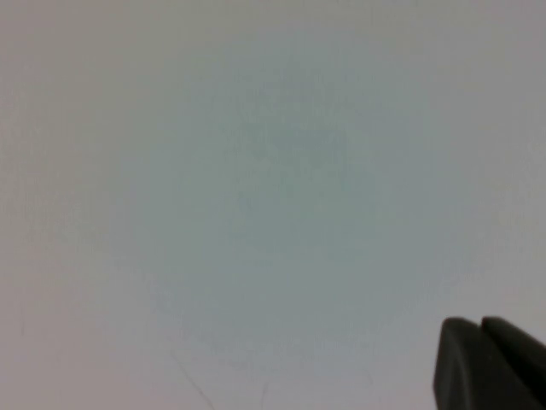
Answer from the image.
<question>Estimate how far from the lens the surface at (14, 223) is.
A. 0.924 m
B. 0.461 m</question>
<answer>B. 0.461 m</answer>
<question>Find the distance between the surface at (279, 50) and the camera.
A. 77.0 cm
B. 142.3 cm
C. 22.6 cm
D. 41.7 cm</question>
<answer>D. 41.7 cm</answer>
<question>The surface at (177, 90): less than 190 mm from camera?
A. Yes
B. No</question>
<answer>B. No</answer>
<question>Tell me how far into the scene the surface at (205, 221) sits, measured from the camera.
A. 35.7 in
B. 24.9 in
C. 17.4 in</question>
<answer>C. 17.4 in</answer>
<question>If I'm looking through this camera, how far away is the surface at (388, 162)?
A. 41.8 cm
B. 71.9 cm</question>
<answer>A. 41.8 cm</answer>
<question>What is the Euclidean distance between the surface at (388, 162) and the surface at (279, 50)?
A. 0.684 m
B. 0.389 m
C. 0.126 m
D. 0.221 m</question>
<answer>C. 0.126 m</answer>
